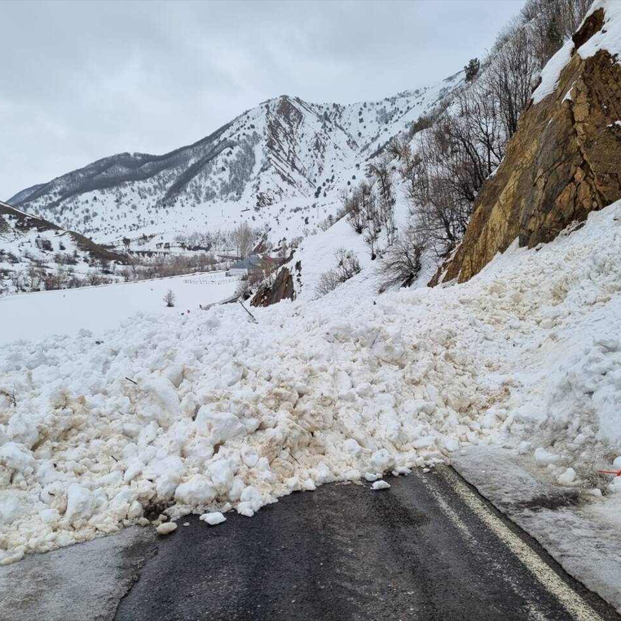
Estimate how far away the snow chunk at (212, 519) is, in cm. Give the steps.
Edge pixels: (200, 520), (225, 517)
Real size ≈ 23.9 cm
Size in pixels = √((225 - 200)² + (520 - 517)²) = 25 px
Focal length ≈ 430 px
Distance from the camera = focal length × real size / size in pixels = 430 × 23.9 / 25 = 411.1 cm
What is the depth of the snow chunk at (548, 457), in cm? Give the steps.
Edge pixels: (534, 450), (559, 461)
Real size ≈ 29.5 cm
Size in pixels = √((559 - 534)² + (461 - 450)²) = 27 px
Distance from the camera = focal length × real size / size in pixels = 430 × 29.5 / 27 = 469.8 cm
